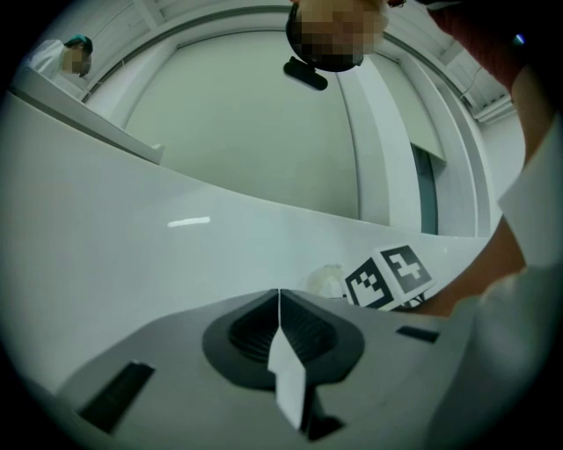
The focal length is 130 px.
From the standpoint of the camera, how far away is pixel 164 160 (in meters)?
0.571
